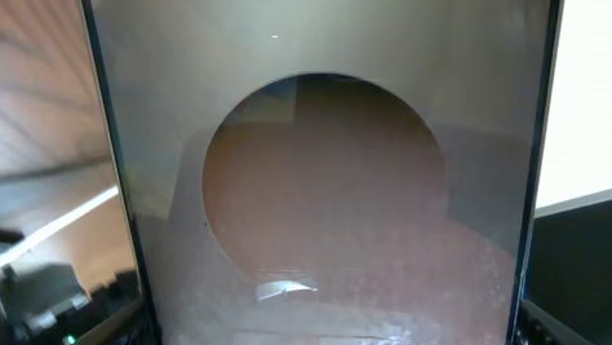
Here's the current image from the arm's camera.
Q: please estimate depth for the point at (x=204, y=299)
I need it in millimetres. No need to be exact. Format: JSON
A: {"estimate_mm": 88}
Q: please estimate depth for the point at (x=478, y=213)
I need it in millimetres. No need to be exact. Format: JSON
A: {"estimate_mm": 76}
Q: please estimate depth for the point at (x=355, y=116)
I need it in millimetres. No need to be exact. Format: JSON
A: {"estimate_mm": 74}
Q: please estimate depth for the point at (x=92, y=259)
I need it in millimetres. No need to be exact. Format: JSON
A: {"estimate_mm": 610}
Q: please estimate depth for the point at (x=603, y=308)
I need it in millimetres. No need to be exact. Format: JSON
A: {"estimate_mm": 994}
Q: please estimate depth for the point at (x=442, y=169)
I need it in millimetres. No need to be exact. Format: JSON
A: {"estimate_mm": 74}
